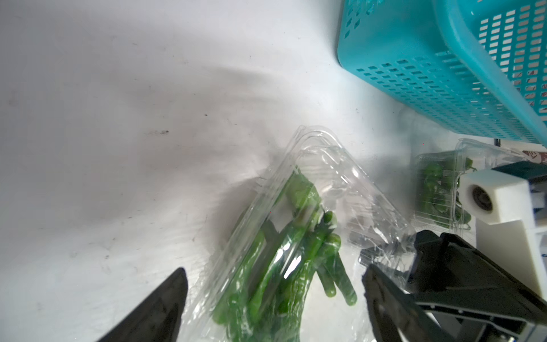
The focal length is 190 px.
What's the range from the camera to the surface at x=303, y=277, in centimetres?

Its depth is about 13 centimetres.

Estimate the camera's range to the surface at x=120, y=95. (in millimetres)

Depth: 115 millimetres.

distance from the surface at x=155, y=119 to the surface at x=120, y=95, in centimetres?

Just about 2 centimetres.

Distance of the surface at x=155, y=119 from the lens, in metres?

About 0.12 metres.

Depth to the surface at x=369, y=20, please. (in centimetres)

Roughly 14 centimetres.

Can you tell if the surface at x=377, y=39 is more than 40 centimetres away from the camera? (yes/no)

no

